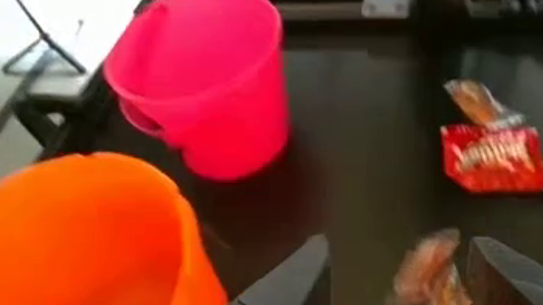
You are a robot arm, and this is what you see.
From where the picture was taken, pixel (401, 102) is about 0.48 meters away.
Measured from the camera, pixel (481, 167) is 0.40 meters away.
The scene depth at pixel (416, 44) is 0.52 meters.
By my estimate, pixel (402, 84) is 0.49 meters from the camera.
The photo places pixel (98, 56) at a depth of 2.19 meters.
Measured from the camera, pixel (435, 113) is 0.46 meters away.
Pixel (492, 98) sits 0.43 meters from the camera.
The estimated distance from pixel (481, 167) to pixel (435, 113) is 0.08 meters.
